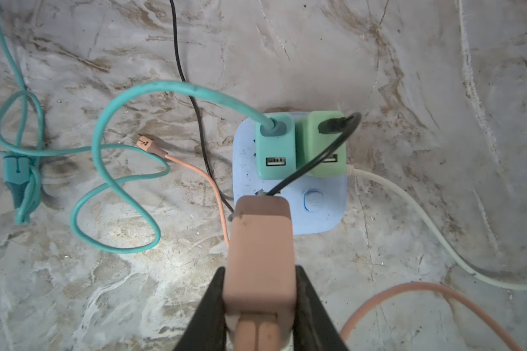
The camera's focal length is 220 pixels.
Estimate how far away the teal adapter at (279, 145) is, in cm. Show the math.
Real size ~ 2.5 cm
Edge pixels: (255, 146), (295, 145)
Size in pixels = sqrt((295 - 255)**2 + (146 - 145)**2) = 40 px
Distance from the camera = focal length * real size / size in pixels = 220 * 2.5 / 40 = 13.8 cm
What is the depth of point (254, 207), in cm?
9.9
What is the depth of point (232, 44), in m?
0.218
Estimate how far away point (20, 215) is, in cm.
17.7
